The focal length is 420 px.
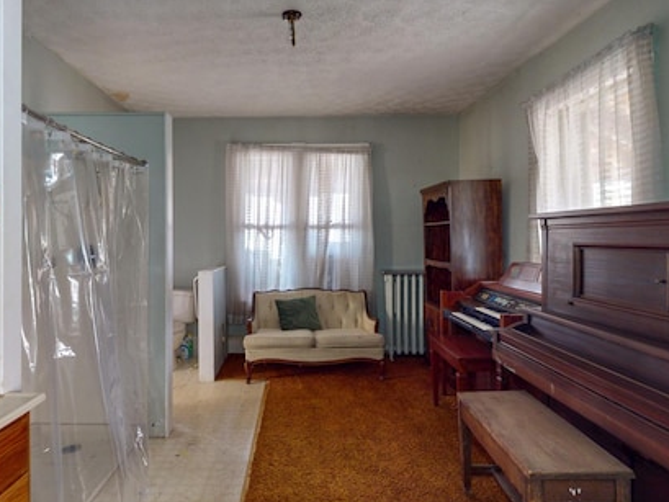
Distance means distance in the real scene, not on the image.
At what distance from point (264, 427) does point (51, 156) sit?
2056mm

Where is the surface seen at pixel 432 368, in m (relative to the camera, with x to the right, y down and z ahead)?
(0.69, 0.85, 3.16)

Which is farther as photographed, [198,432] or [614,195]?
[198,432]

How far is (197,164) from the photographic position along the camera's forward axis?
4213 mm

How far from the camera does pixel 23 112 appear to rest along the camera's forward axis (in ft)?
4.45

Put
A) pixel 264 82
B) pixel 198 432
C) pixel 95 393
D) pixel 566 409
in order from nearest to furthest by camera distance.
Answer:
pixel 95 393 → pixel 566 409 → pixel 198 432 → pixel 264 82

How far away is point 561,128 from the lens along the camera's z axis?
8.81 feet

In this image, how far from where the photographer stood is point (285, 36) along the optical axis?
2490 mm

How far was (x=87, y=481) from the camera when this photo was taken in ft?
5.79

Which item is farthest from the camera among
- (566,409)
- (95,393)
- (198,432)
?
(198,432)

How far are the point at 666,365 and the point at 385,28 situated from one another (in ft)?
6.84

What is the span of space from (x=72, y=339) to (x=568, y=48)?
3128mm

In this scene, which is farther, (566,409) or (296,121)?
(296,121)

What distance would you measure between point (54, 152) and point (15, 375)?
897 millimetres

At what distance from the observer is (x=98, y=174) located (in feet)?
6.23

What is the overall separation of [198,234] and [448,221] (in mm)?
2455

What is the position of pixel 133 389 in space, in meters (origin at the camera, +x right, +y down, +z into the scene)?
(-1.08, 0.74, 2.16)

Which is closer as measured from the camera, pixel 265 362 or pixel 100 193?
pixel 100 193

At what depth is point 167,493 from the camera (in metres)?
2.03

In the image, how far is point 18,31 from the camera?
113 cm

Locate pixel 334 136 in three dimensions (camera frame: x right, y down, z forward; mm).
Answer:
(-26, -1180, 4300)

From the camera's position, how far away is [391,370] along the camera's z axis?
156 inches

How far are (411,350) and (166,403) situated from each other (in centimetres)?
256
